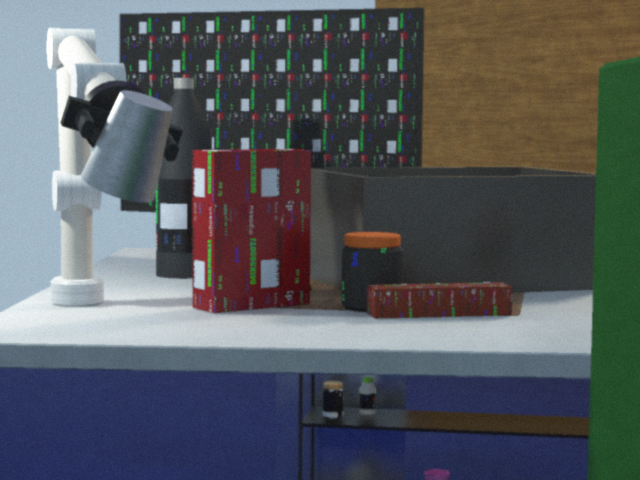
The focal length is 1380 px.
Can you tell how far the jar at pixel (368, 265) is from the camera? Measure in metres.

1.8 metres.

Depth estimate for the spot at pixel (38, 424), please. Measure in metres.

5.2 metres.

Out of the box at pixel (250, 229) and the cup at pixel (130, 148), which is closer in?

The cup.

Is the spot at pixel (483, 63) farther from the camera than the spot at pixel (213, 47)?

Yep.

